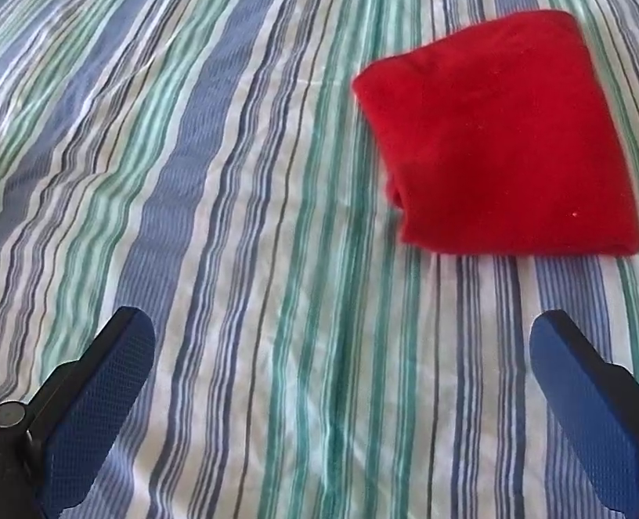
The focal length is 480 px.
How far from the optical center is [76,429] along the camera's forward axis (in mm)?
76

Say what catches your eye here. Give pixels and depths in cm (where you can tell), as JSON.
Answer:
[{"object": "bed", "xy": [205, 145], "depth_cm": 42.7}, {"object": "red cloth", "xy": [502, 142]}]

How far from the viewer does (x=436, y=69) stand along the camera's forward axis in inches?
15.03

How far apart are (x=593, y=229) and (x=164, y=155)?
0.371m

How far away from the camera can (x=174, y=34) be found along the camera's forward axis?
522mm

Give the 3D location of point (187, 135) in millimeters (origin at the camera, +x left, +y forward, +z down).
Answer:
(127, 437, -115)

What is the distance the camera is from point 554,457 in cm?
26.1

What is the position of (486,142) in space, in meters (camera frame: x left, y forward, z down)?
(-0.129, 0.348, -0.088)

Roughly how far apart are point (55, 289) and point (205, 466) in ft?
0.661

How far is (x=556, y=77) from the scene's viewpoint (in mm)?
351

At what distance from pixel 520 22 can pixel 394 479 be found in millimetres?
398

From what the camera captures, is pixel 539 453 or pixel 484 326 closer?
pixel 539 453

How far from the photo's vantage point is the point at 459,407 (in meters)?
0.287

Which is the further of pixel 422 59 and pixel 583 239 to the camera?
pixel 422 59

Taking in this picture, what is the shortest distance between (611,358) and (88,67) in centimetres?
62.4

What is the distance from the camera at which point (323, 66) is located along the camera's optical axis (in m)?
0.451

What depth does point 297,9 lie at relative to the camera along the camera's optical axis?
1.651 ft

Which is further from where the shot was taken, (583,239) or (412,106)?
(412,106)
